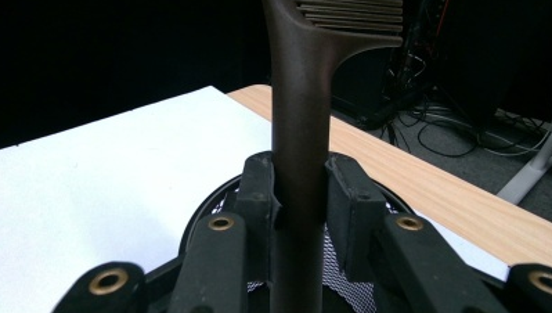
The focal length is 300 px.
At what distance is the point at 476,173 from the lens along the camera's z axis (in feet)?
4.24

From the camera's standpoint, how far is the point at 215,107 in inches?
15.77

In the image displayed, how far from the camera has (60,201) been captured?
0.843 feet

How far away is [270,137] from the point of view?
1.134ft

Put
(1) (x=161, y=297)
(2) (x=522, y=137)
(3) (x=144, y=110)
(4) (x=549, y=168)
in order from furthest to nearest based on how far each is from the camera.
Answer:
(2) (x=522, y=137), (4) (x=549, y=168), (3) (x=144, y=110), (1) (x=161, y=297)

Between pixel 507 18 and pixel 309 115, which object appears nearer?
pixel 309 115

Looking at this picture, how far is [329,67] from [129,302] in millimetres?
70

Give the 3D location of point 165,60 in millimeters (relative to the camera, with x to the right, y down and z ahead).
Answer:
(-277, -241, 750)

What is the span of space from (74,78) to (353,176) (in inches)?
27.35

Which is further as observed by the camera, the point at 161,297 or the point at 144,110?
the point at 144,110

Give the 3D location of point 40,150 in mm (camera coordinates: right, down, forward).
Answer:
(-253, -7, 318)

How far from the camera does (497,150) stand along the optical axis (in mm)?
1410

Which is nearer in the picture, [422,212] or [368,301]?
[368,301]

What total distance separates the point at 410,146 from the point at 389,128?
15.4 centimetres

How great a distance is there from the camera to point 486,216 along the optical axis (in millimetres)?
267

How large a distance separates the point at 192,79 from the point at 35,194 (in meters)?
0.63

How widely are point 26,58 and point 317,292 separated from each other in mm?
670

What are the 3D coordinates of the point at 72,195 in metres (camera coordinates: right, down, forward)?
(-0.180, 0.035, 0.262)

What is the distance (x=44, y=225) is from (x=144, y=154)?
10.7 centimetres

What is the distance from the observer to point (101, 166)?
296 mm

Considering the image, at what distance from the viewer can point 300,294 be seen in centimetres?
9.0

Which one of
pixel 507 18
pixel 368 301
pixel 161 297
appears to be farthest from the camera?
pixel 507 18

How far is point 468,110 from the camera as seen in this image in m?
1.44
